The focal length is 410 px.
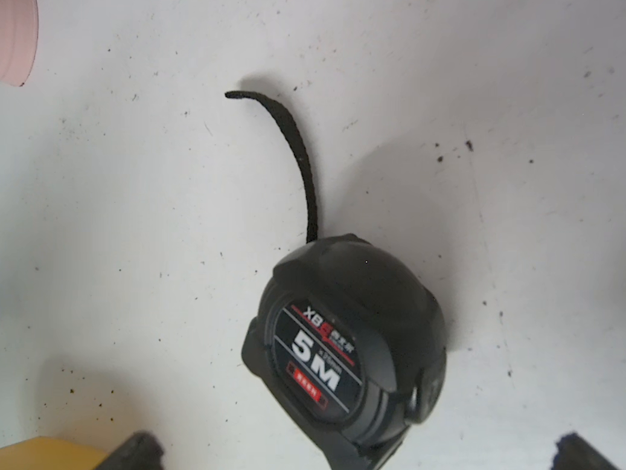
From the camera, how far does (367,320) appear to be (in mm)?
123

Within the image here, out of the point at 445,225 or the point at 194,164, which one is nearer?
the point at 445,225

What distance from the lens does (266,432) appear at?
215 mm

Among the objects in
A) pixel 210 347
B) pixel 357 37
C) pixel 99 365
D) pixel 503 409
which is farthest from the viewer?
pixel 99 365

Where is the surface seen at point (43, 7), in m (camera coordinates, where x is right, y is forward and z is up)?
(-0.230, 0.365, 0.183)

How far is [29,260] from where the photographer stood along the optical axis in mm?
404

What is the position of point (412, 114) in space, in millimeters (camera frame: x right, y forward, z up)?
(39, 155, 44)

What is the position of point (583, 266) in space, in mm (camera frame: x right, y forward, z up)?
(86, 121, -9)

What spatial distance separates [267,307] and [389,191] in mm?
64

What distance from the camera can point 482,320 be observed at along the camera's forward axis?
14.2 cm

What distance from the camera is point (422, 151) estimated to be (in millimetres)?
153

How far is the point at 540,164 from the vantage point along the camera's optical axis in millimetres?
127

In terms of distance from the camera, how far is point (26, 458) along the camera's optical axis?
0.991ft

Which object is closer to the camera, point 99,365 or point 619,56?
point 619,56

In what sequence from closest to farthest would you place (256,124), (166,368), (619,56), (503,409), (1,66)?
(619,56) < (503,409) < (256,124) < (166,368) < (1,66)

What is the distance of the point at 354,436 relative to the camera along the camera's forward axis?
13.2 centimetres

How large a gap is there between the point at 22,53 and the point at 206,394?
1.080ft

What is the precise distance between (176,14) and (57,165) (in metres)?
0.188

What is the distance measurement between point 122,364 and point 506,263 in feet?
0.895

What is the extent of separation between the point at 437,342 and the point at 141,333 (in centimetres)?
22.2

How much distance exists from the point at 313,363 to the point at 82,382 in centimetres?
28.5

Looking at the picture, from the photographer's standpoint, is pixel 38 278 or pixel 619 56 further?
pixel 38 278

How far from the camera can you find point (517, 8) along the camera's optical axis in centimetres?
12.9
